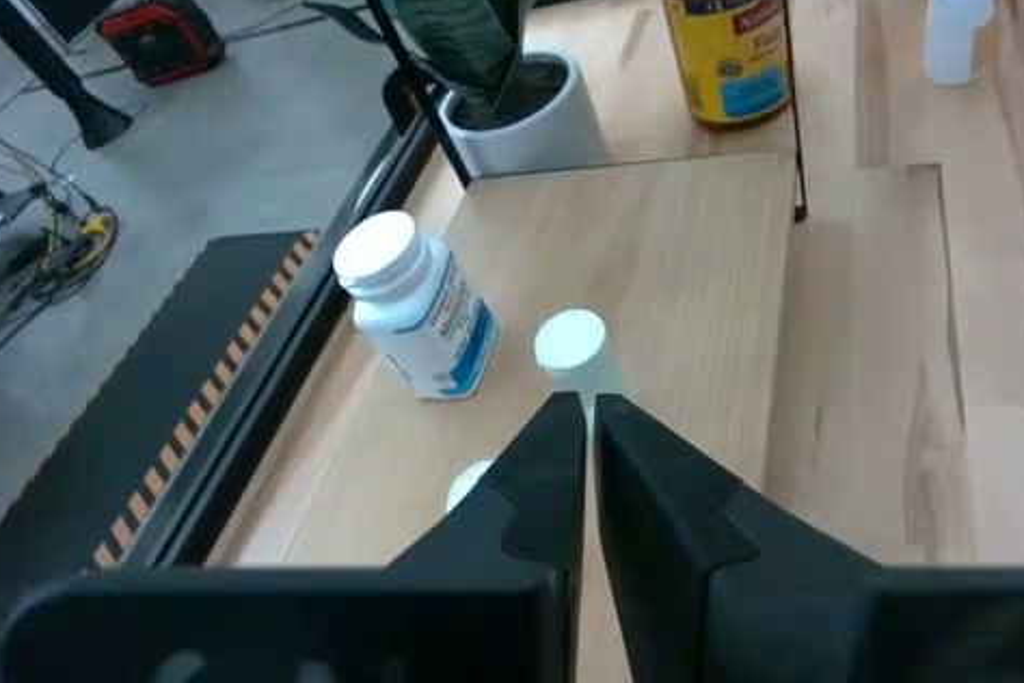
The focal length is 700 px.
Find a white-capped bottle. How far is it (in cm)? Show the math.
Pixel: (424, 318)
Edge pixels: (362, 224), (471, 393)
Size in the image = √((471 - 362)² + (393 - 224)²) = 201 px
Actual size ≈ 9.3 cm
Distance = focal length × actual size / size in the image = 700 × 9.3 / 201 = 32.4 cm
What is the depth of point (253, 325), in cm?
201.4
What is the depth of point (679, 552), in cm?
6.3
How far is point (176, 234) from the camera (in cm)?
257.8
